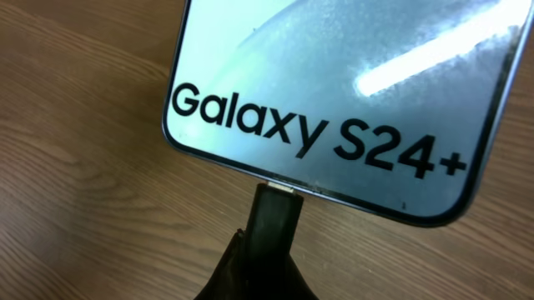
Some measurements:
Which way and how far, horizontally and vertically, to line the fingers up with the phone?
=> 16 millimeters right and 57 millimeters up
